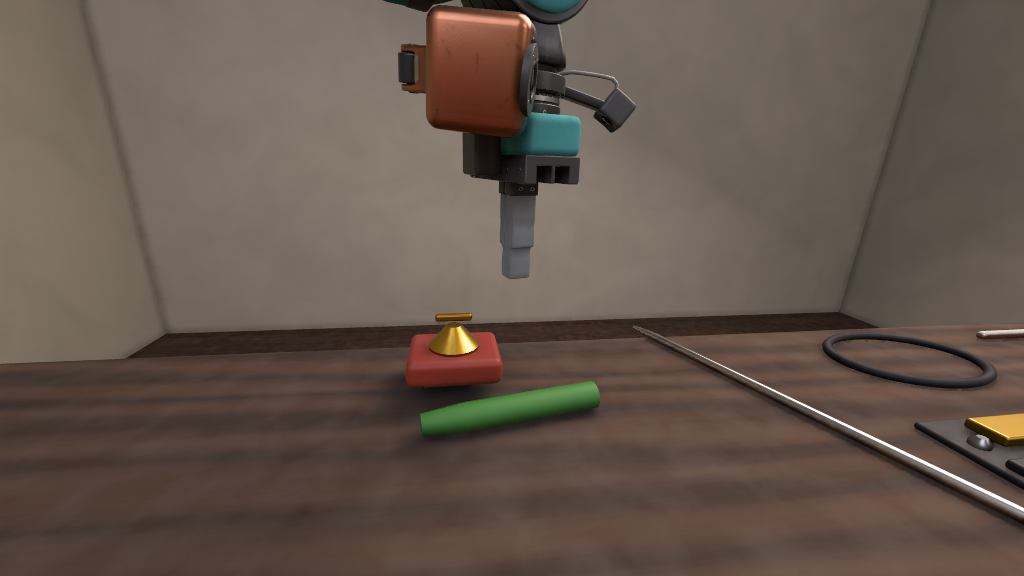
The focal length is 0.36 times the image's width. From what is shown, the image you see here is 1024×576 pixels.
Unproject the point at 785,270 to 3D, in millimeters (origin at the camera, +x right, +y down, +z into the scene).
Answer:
(1888, -121, 2719)

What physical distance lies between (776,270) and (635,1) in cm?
192.2

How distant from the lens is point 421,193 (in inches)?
86.49

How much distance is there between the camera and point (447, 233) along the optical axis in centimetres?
228.5

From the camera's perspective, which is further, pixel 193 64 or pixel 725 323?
pixel 725 323

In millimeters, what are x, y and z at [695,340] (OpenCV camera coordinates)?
(276, 79, 593)

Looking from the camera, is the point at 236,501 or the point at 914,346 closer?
the point at 236,501

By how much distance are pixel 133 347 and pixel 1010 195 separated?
4.504m

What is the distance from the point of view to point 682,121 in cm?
230.0

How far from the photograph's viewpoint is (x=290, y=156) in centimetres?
204.2

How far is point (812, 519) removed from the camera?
0.292 metres

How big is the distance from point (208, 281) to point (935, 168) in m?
4.204

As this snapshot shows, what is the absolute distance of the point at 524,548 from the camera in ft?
0.864

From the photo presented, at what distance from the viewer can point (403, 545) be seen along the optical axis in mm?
263

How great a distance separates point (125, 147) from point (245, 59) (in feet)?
2.405

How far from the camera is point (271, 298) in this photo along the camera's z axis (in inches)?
88.29

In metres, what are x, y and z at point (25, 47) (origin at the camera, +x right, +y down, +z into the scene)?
(-1.849, -0.914, 1.497)

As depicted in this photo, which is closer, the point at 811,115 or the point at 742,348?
the point at 742,348

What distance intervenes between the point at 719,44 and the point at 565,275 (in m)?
1.550

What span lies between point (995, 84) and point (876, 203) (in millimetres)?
767

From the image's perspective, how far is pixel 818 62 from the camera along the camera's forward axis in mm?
2319

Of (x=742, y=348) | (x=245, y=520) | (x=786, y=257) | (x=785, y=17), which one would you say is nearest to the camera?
(x=245, y=520)

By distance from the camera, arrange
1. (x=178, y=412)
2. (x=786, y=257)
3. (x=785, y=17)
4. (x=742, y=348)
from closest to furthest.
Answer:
(x=178, y=412), (x=742, y=348), (x=785, y=17), (x=786, y=257)
